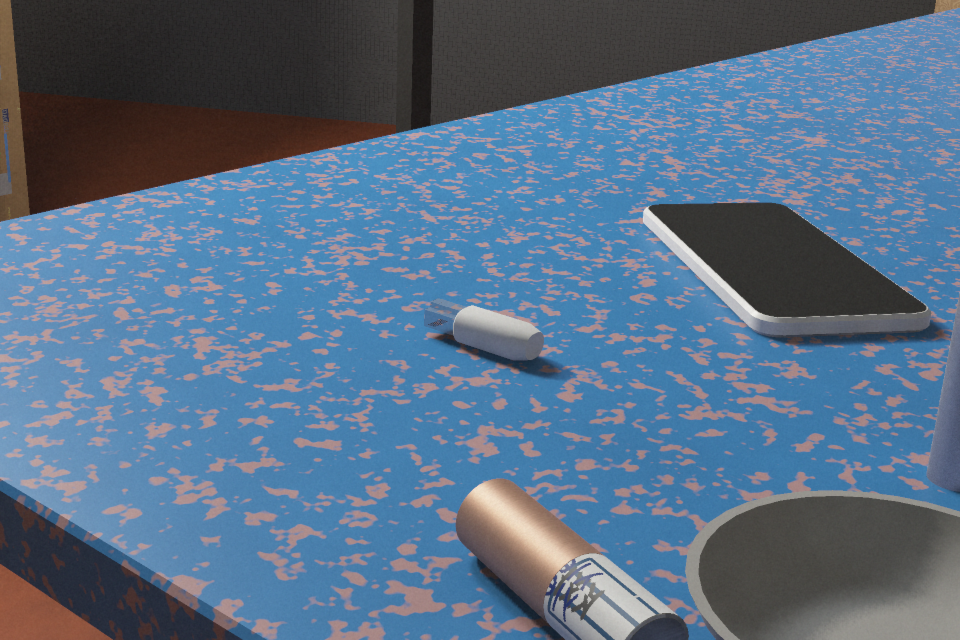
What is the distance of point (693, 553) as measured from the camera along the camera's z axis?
0.310 metres

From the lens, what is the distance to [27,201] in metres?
2.572

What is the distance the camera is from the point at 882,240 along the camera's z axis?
2.041 ft

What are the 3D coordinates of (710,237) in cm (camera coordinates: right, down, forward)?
(10.4, -3.7, 58.8)

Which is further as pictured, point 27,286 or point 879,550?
point 27,286

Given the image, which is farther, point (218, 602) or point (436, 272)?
point (436, 272)

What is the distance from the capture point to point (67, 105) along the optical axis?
4018mm

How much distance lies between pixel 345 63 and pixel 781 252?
11.366 feet

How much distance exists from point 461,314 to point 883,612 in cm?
20.1

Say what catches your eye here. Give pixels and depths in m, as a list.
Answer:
- plug (485,330): 0.469 m
- phone (784,271): 0.548 m

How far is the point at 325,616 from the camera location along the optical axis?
0.318m

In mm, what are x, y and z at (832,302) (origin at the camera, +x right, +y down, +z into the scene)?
(139, -7, 515)

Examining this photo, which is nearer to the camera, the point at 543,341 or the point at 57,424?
the point at 57,424

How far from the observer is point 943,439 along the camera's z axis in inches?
15.29

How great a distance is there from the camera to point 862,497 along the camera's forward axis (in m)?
0.339

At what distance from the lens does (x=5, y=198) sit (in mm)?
2533

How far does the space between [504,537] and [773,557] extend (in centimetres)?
6.9
